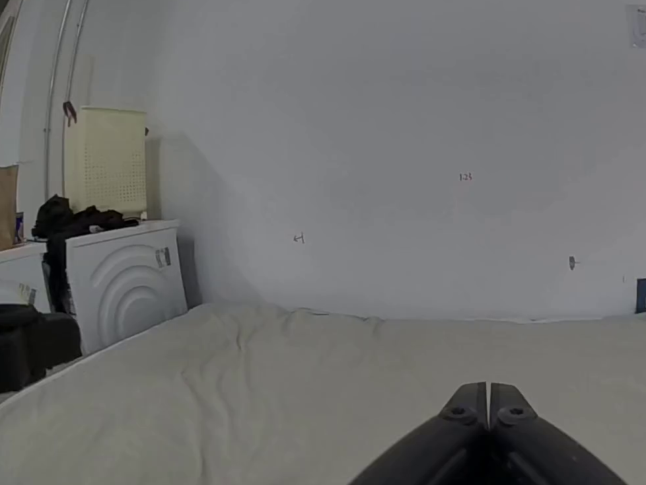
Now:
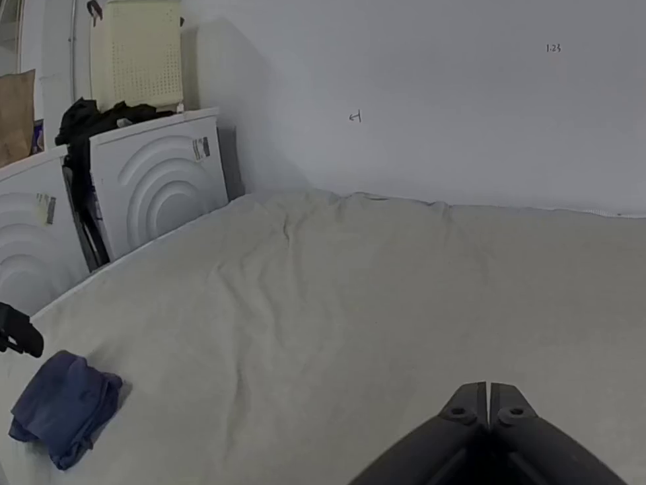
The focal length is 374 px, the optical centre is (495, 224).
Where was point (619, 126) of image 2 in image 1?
[527, 242]
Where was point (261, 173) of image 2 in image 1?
[216, 285]
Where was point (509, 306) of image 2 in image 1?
[416, 410]
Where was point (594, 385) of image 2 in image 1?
hidden
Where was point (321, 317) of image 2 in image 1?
[266, 418]
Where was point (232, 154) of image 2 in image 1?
[191, 266]
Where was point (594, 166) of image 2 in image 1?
[507, 279]
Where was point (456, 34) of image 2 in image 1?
[382, 166]
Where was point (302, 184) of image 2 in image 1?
[254, 295]
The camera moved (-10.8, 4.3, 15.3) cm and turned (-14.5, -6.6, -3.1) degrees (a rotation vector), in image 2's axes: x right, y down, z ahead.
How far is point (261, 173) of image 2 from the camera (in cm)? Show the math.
Same point in image 1: (216, 285)
Lens distortion: too large to triangulate
Estimated depth ≈ 133.0 cm
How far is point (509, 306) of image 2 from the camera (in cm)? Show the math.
Same point in image 1: (416, 410)
Lens distortion: too large to triangulate
Estimated depth ≈ 58.4 cm
